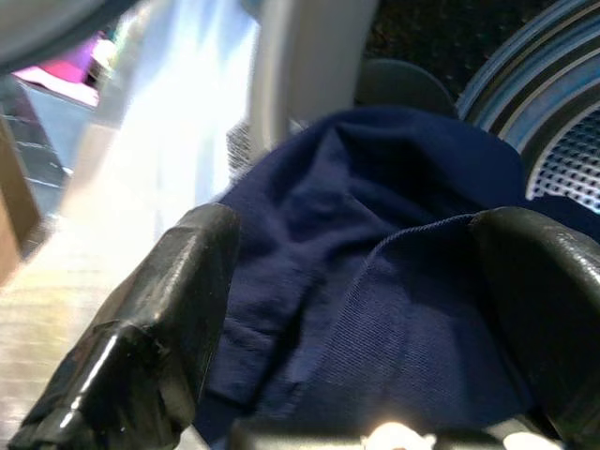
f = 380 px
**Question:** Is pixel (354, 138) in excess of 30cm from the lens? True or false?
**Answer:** false

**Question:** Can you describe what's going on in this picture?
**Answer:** A gripper with two shiny black fingers is at a dark navy piece of fabric in the middle of the view. Behind the fabric are curved grey and black parts, with a round ringed item at the upper right. On the left, a bright, shiny surface leads to a blurry background with a patch of pink.

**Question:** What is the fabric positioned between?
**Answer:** It lies between the two black fingers of the gripper.

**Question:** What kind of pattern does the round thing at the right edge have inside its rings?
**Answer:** It has a mesh-like pattern of many small dots or holes.

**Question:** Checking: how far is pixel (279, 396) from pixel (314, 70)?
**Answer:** 15.3cm

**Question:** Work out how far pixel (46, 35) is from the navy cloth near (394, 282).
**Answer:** 20.0cm

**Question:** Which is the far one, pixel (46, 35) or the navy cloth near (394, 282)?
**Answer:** pixel (46, 35)

